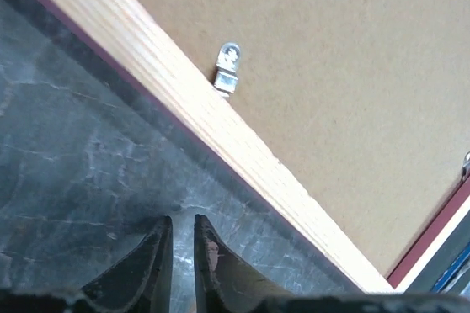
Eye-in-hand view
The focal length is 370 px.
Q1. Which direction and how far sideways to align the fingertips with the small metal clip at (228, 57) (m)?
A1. right by 0.017

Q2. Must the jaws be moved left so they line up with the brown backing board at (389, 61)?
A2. no

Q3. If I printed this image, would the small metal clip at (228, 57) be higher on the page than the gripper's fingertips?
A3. yes

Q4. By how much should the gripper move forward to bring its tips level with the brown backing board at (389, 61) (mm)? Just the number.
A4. 65

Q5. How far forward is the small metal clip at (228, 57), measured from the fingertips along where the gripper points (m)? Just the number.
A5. 0.031

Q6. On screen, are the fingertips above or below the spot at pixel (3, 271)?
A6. above

